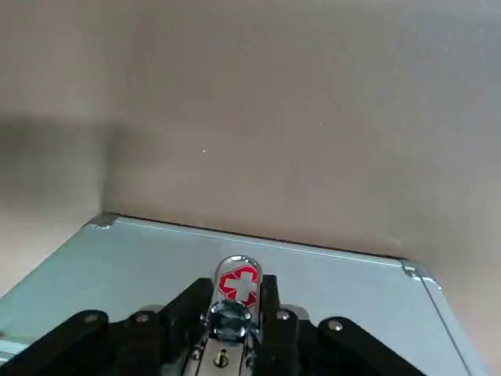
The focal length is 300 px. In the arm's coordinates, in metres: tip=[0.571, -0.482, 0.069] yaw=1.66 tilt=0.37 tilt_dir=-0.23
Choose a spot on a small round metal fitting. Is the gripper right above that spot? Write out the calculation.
Small round metal fitting: at (230, 319)
Spot straight below the gripper: (235, 290)
Error right in the image ~ 0.003 m
Error up in the image ~ 0.009 m (as if seen from straight overhead; perspective puts the point's pixel below the landing spot)
Image right, in the arm's axes = (cos(yaw), sin(yaw)) = (cos(1.66), sin(1.66)) = (-0.089, 0.996)
Image up, in the arm's axes = (-sin(yaw), cos(yaw)) = (-0.996, -0.089)
Move = error right * image right + error up * image up = 0.003 * (-0.089, 0.996) + 0.009 * (-0.996, -0.089) = (-0.009, 0.002) m
New position = tip + move = (0.571, -0.482) + (-0.009, 0.002) = (0.562, -0.480) m
Distance to move = sqrt((-0.009)**2 + 0.002**2) = 0.009 m
Lined up (within 0.02 m)? 0.009 < 0.02, so yes
